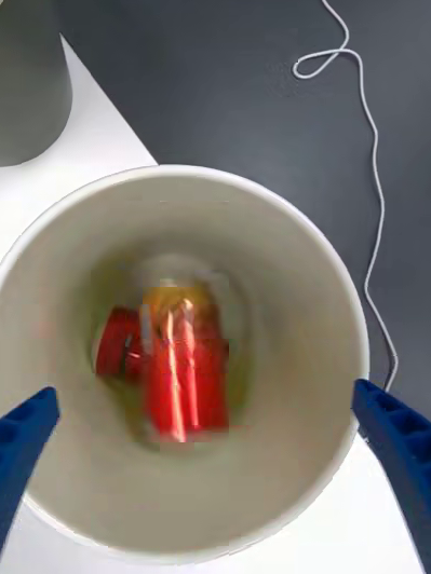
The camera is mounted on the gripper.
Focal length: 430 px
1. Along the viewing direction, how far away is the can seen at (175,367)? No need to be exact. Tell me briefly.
Maybe 31 cm.
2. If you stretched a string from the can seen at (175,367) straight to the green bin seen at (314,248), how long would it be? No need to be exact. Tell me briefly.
Roughly 14 cm.
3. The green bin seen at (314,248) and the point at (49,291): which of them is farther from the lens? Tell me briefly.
Farther: the point at (49,291)
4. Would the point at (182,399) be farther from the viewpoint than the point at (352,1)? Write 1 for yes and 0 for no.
0
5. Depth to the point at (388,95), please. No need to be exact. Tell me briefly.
Roughly 120 cm.
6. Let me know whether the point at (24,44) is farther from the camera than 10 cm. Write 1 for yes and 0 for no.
1
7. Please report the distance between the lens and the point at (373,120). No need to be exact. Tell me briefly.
Somewhere near 120 cm.
